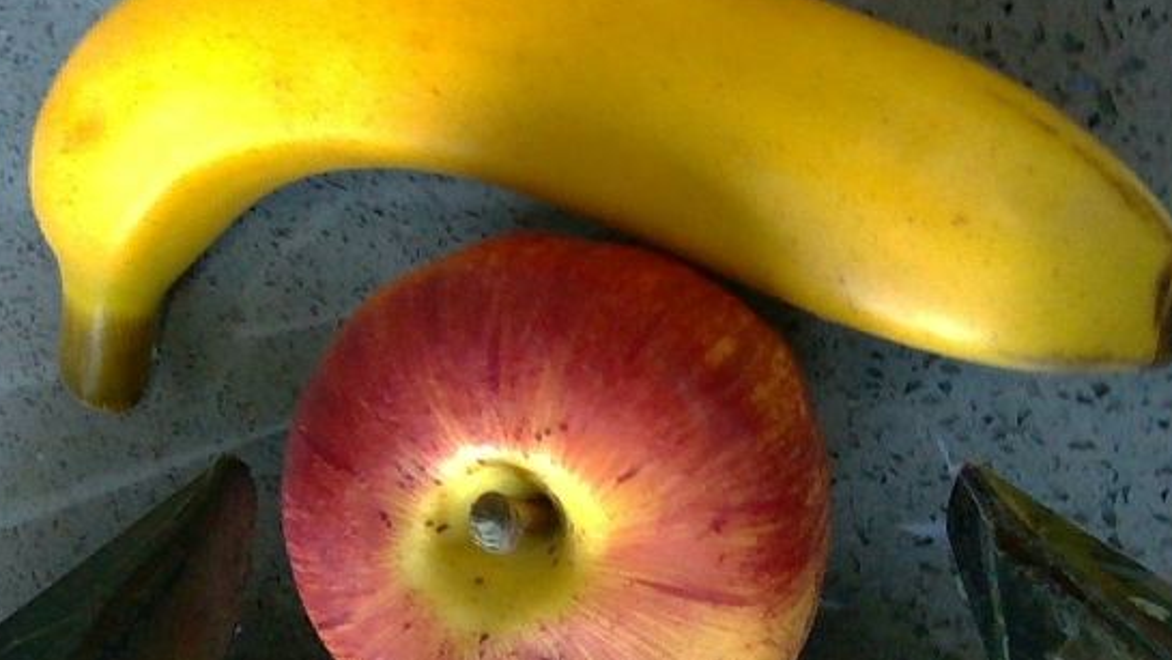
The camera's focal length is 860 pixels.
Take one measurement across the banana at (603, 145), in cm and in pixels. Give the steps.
True size: about 16.3 cm
Edge pixels: (30, 168), (1081, 127)
Size in the image = sqrt((1081 - 30)^2 + (168 - 127)^2) = 1052 px
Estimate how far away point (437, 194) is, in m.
0.16
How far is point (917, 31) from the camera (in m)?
0.13
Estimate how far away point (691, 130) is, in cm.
10.2
